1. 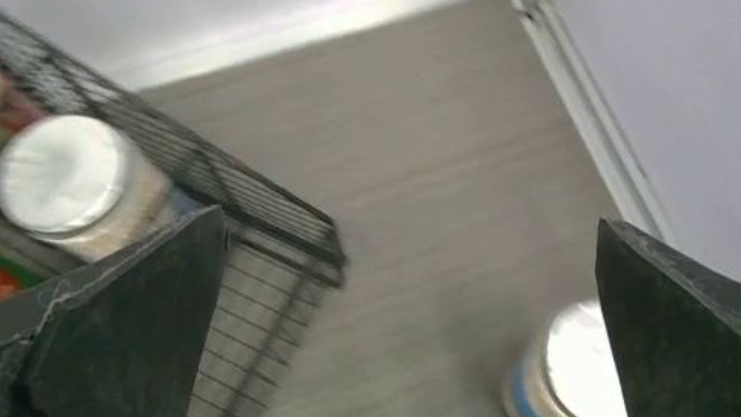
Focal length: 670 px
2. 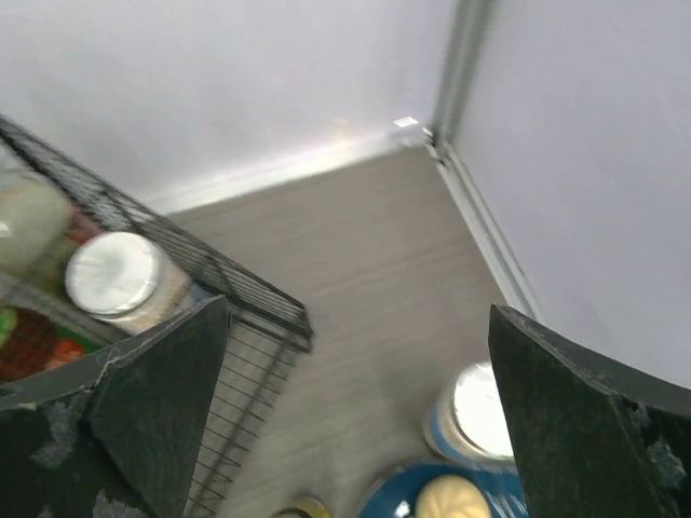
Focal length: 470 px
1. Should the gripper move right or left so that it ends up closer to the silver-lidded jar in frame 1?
Left
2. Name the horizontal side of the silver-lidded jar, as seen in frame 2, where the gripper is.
Right
